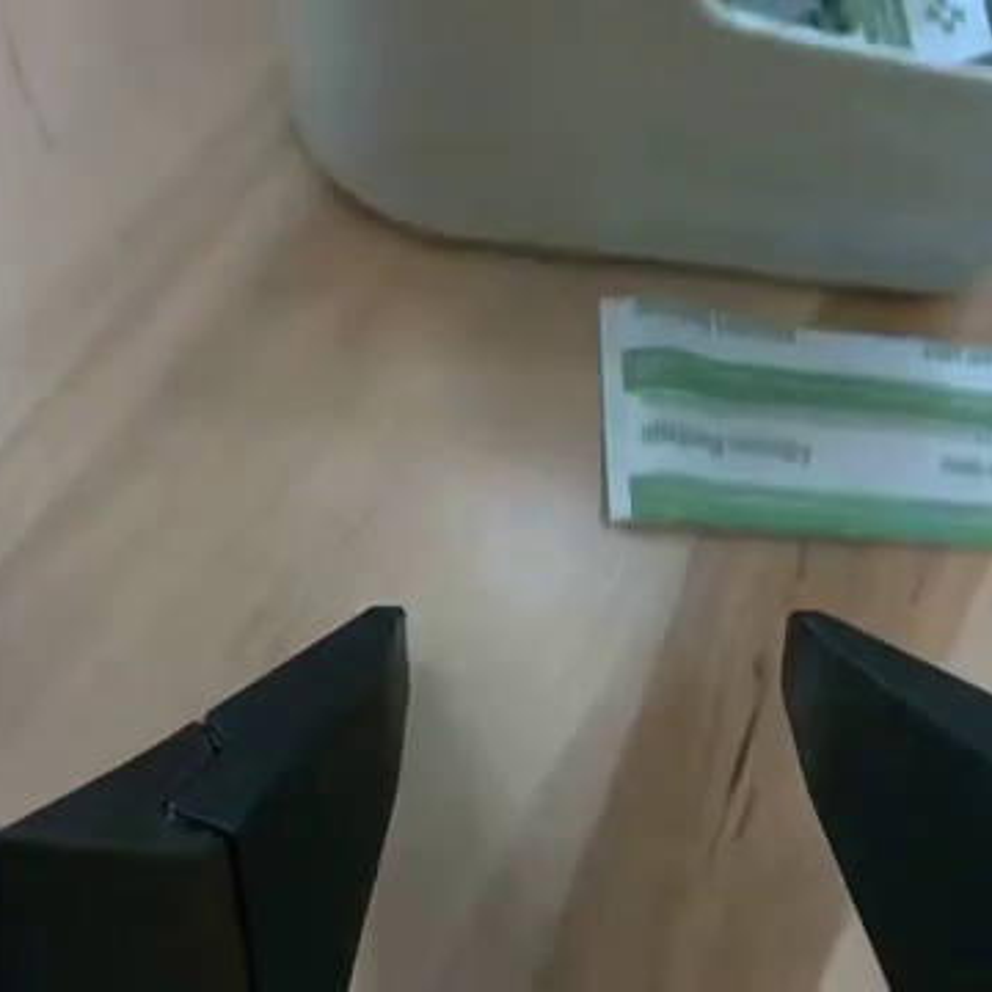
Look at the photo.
Q: How far off is the green-and-white strip packet @ <789, 431> from the fingertips in each gripper direction, in inches? Answer in a sentence.
A: To bring the fingertips to the green-and-white strip packet @ <789, 431>, the gripper must move 1.2 in to the right, 0.8 in up and 1.2 in forward.
